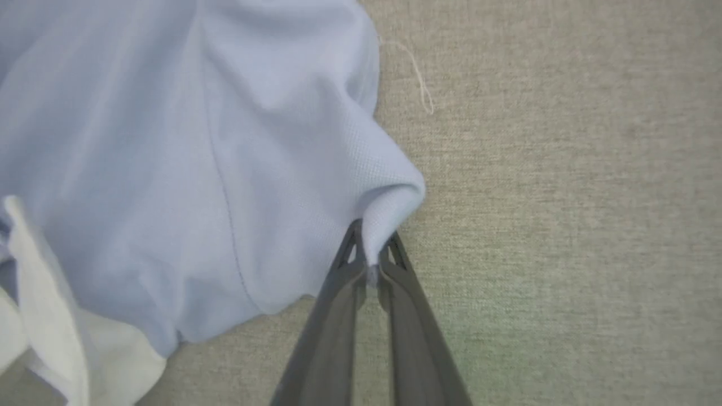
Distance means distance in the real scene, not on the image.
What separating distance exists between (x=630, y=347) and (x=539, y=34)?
0.13 m

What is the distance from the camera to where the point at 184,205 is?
128mm

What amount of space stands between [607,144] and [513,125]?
3.6cm

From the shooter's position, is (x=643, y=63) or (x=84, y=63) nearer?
(x=643, y=63)

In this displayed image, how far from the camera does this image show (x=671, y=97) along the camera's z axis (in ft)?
0.35

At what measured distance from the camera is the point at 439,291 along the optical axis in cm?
11.1

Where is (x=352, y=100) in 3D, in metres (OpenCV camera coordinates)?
(-0.003, -0.035, 0.097)

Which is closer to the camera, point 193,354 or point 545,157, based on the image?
point 545,157

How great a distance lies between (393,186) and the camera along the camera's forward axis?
0.10m

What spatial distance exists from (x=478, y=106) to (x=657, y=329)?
107 mm

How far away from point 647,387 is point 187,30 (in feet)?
0.81

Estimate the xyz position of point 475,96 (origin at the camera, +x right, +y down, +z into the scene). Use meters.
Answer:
(0.048, -0.044, 0.118)

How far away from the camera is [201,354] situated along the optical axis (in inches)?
5.17

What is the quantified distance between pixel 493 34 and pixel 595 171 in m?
0.07

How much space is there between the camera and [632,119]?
107mm

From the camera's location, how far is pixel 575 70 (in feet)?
0.37

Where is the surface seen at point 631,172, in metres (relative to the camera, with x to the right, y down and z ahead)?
(0.104, -0.011, 0.104)

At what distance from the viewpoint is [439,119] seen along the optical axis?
0.12 metres

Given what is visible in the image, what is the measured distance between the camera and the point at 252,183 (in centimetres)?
12.1

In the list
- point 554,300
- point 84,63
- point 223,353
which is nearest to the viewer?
point 554,300

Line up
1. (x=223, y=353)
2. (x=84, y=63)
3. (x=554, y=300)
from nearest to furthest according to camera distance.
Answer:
(x=554, y=300) → (x=223, y=353) → (x=84, y=63)

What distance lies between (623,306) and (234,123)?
173 millimetres

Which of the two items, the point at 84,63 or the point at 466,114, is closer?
the point at 466,114
